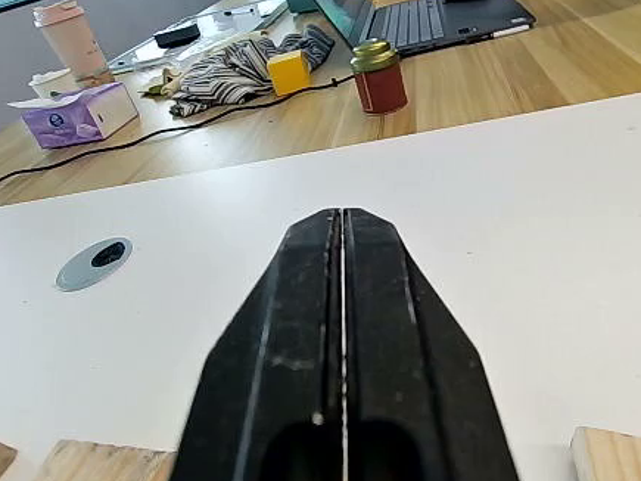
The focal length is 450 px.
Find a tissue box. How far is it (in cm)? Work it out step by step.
Position in the image: (87, 115)
Opposite edges: (72, 93), (82, 142)
Size in pixels = sqrt((82 - 72)^2 + (142 - 93)^2) = 50 px
True size: about 7.4 cm
Depth = focal length * true size / size in pixels = 450 * 7.4 / 50 = 66.6 cm
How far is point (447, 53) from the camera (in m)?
0.617
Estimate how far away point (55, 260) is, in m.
0.394
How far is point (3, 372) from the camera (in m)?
0.285
